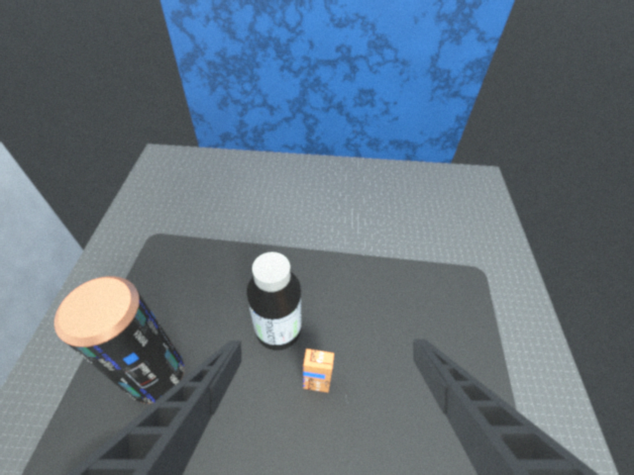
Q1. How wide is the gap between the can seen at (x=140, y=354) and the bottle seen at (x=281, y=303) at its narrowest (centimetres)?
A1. 7.3

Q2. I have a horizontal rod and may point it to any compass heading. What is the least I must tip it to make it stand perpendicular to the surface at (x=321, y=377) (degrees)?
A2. 0

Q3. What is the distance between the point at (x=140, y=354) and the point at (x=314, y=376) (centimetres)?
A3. 14.0

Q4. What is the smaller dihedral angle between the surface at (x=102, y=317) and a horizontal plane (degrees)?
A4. 0

